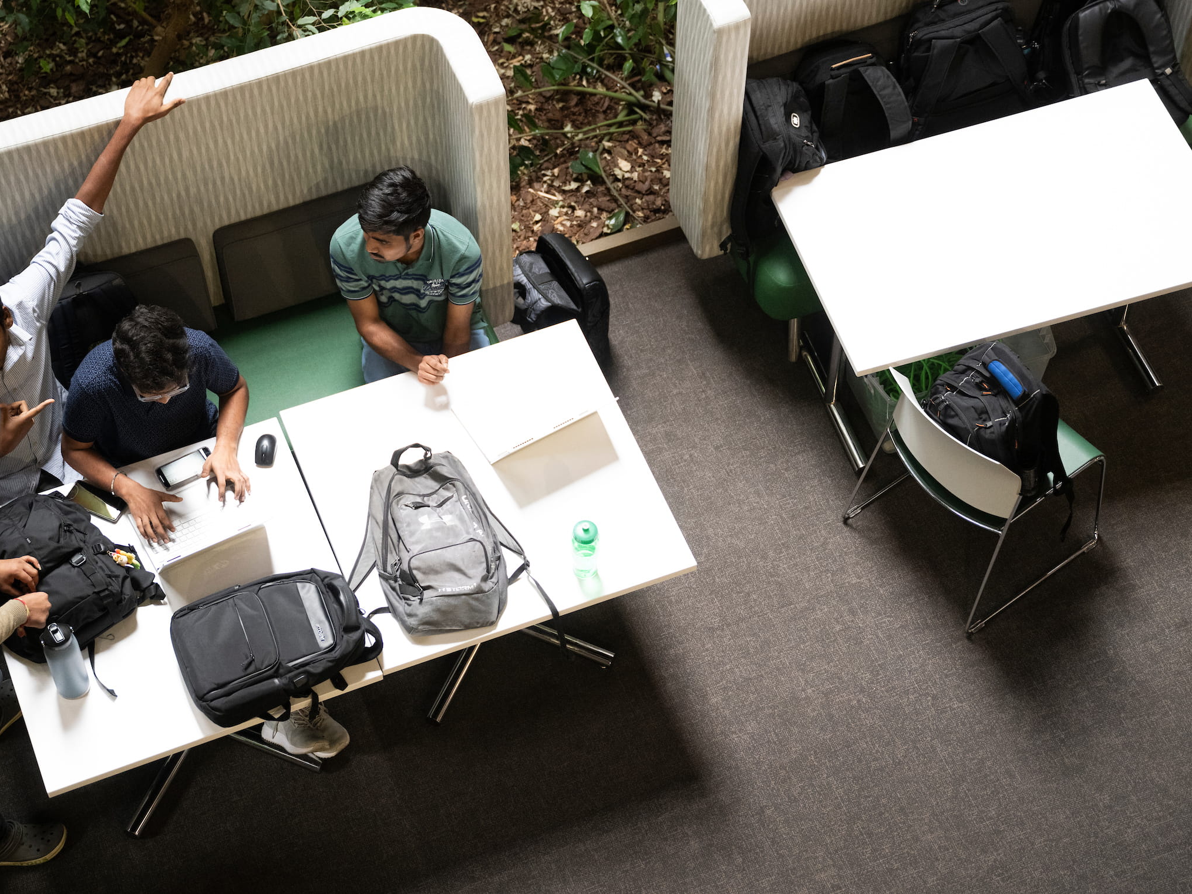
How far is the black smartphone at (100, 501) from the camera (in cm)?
303.9
